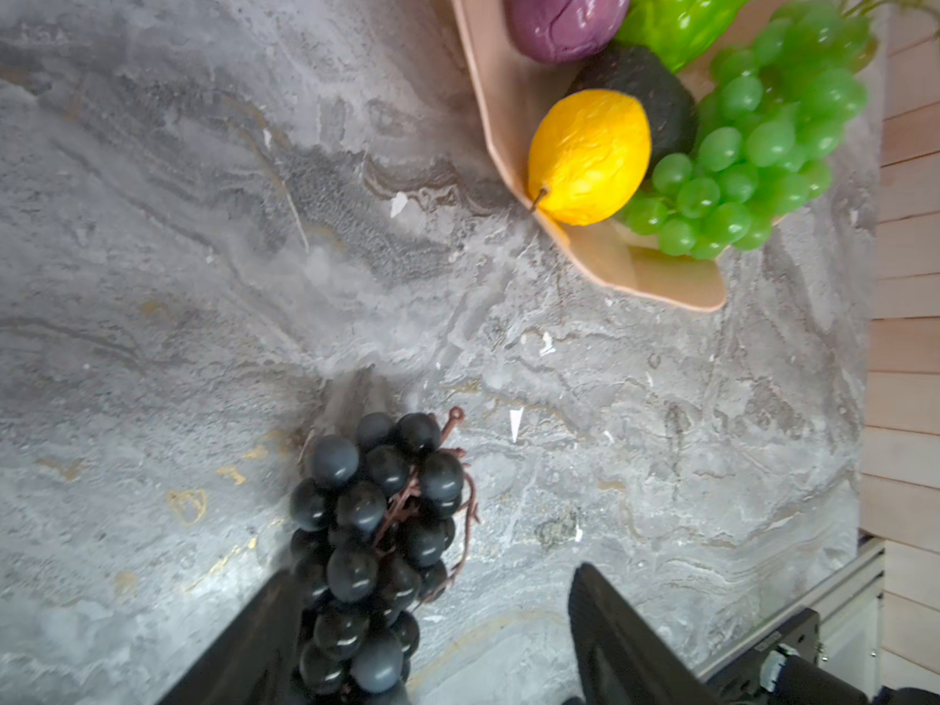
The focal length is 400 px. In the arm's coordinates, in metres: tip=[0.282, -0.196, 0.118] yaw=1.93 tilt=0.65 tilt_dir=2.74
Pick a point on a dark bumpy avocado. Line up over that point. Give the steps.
Dark bumpy avocado: pixel (627, 69)
Spot straight below the gripper: (362, 518)
Offset right in the image ≈ 0.128 m
Offset up in the image ≈ 0.179 m
Image right, in the arm's axes = (cos(yaw), sin(yaw)) = (cos(1.93), sin(1.93)) = (-0.352, 0.936)
Image up, in the arm's axes = (-sin(yaw), cos(yaw)) = (-0.936, -0.352)
Move = offset right * image right + offset up * image up = 0.128 * (-0.352, 0.936) + 0.179 * (-0.936, -0.352) = (-0.213, 0.057) m
Goal = tip + move = (0.282, -0.196) + (-0.213, 0.057) = (0.069, -0.139) m
Distance to move = sqrt((-0.213)^2 + 0.057^2) = 0.220 m
Lined up already (within 0.02 m)? 0.220 >= 0.02, so no
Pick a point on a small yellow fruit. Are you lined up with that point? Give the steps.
Small yellow fruit: pixel (591, 145)
Spot straight below the gripper: (362, 518)
Offset right in the image ≈ 0.090 m
Offset up in the image ≈ 0.132 m
Image right, in the arm's axes = (cos(yaw), sin(yaw)) = (cos(1.93), sin(1.93)) = (-0.352, 0.936)
Image up, in the arm's axes = (-sin(yaw), cos(yaw)) = (-0.936, -0.352)
Move = offset right * image right + offset up * image up = 0.090 * (-0.352, 0.936) + 0.132 * (-0.936, -0.352) = (-0.155, 0.038) m
Goal = tip + move = (0.282, -0.196) + (-0.155, 0.038) = (0.127, -0.158) m
Distance to move = sqrt((-0.155)^2 + 0.038^2) = 0.160 m
Lined up (within 0.02 m)? 0.160 >= 0.02, so no
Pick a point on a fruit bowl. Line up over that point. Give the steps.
Fruit bowl: pixel (521, 79)
Spot straight below the gripper: (362, 518)
Offset right in the image ≈ 0.100 m
Offset up in the image ≈ 0.191 m
Image right, in the arm's axes = (cos(yaw), sin(yaw)) = (cos(1.93), sin(1.93)) = (-0.352, 0.936)
Image up, in the arm's axes = (-sin(yaw), cos(yaw)) = (-0.936, -0.352)
Move = offset right * image right + offset up * image up = 0.100 * (-0.352, 0.936) + 0.191 * (-0.936, -0.352) = (-0.214, 0.026) m
Goal = tip + move = (0.282, -0.196) + (-0.214, 0.026) = (0.068, -0.170) m
Distance to move = sqrt((-0.214)^2 + 0.026^2) = 0.216 m
Lined up already (within 0.02 m)? 0.216 >= 0.02, so no
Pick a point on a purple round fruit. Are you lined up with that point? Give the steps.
Purple round fruit: pixel (560, 30)
Spot straight below the gripper: (362, 518)
Offset right in the image ≈ 0.096 m
Offset up in the image ≈ 0.194 m
Image right, in the arm's axes = (cos(yaw), sin(yaw)) = (cos(1.93), sin(1.93)) = (-0.352, 0.936)
Image up, in the arm's axes = (-sin(yaw), cos(yaw)) = (-0.936, -0.352)
Move = offset right * image right + offset up * image up = 0.096 * (-0.352, 0.936) + 0.194 * (-0.936, -0.352) = (-0.215, 0.022) m
Goal = tip + move = (0.282, -0.196) + (-0.215, 0.022) = (0.067, -0.174) m
Distance to move = sqrt((-0.215)^2 + 0.022^2) = 0.216 m
Lined up (within 0.02 m)? 0.216 >= 0.02, so no
